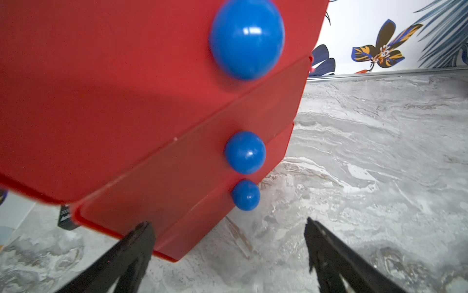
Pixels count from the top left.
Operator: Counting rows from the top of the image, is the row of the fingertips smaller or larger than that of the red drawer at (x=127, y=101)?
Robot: larger
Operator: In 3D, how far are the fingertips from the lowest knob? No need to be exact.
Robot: 73 mm
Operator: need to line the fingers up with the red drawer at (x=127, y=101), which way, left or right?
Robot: left
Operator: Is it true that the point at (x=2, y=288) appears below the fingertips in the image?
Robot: yes
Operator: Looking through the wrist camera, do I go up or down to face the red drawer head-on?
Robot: up
